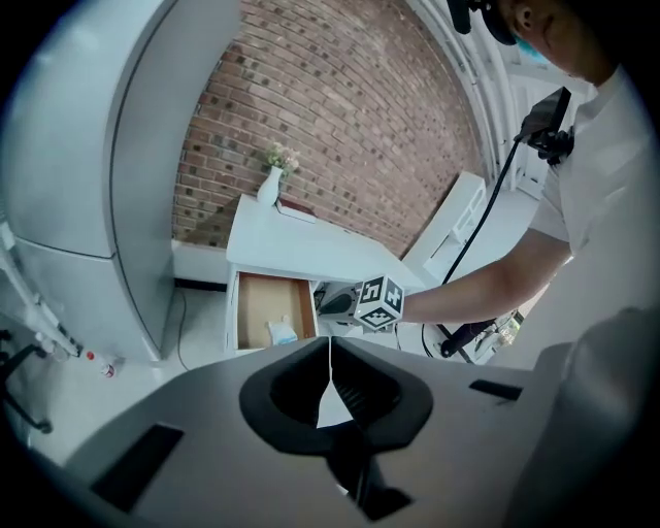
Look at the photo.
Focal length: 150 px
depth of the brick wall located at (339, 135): 34 inches
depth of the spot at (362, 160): 41 inches
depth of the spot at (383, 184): 49 inches
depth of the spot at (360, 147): 39 inches
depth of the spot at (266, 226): 26 inches
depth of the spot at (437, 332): 93 inches
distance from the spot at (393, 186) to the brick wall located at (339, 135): 27 inches
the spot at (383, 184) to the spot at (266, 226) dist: 43 inches
